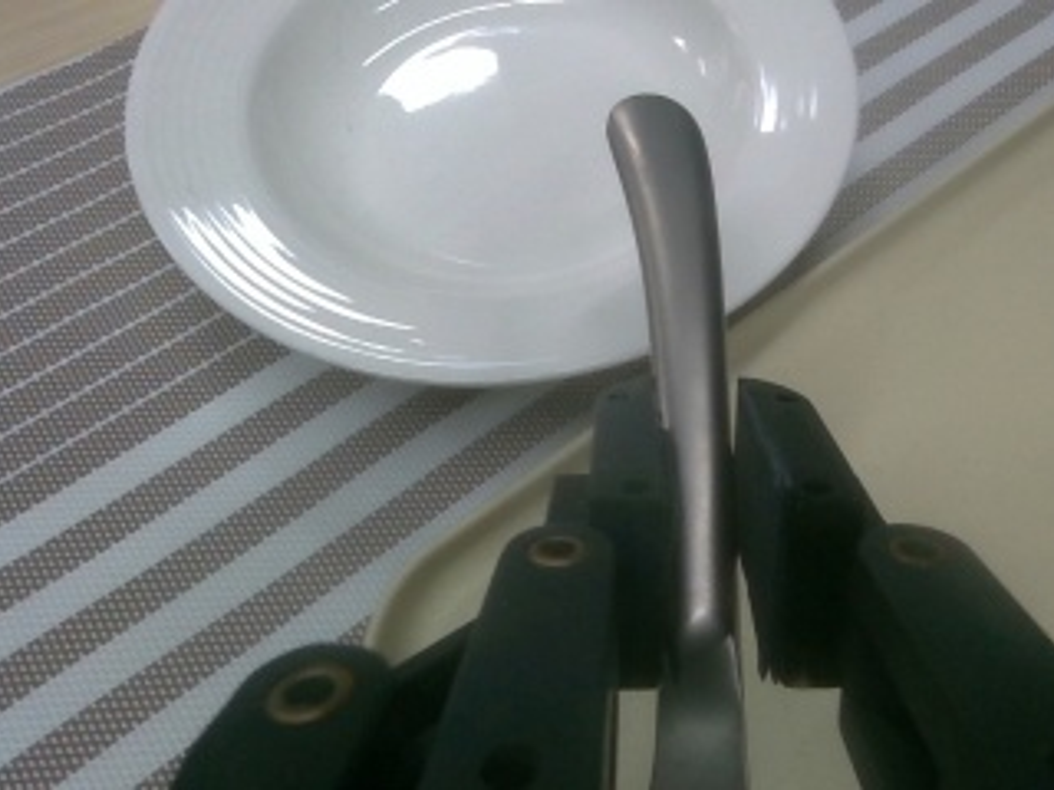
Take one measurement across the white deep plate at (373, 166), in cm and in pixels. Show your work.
Real size ~ 18.5 cm
Opposite edges: (139, 192), (834, 192)
Size in pixels = 834 - 139 = 695 px
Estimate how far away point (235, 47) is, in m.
0.216
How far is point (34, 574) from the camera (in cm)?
18.0
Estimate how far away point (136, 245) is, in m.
0.221
